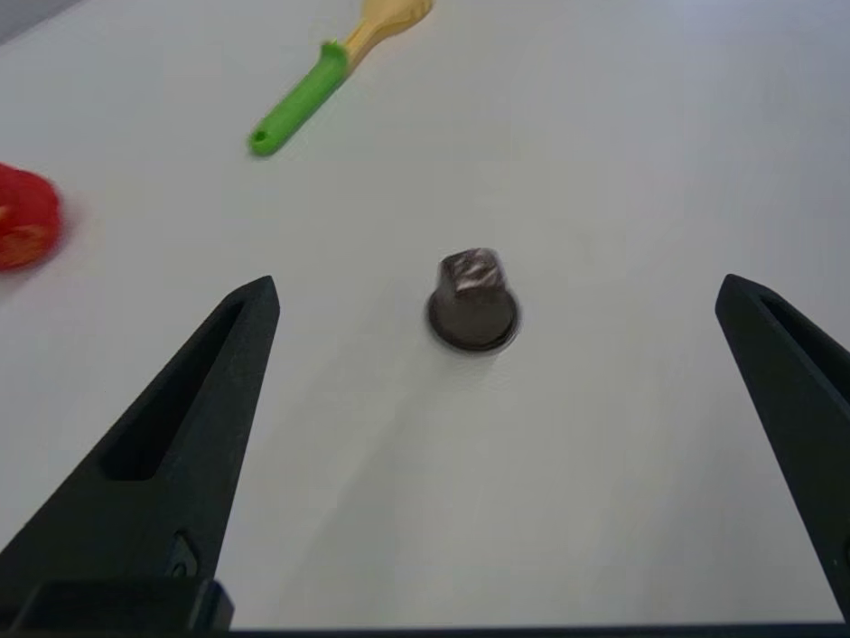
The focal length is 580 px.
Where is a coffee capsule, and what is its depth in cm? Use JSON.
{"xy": [471, 300], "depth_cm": 20.0}
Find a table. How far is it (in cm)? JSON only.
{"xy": [687, 150], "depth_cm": 27.4}
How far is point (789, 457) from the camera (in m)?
0.095
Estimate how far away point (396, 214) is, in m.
0.257
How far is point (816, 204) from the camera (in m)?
0.250
